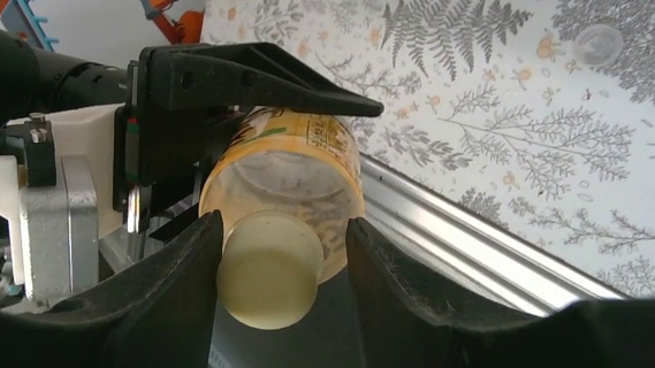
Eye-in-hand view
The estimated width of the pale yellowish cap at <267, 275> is 0.028 m.
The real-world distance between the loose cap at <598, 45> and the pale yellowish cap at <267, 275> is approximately 0.369 m.
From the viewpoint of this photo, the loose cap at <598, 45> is 0.361 m away.
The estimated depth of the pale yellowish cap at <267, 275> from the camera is 0.125 m.
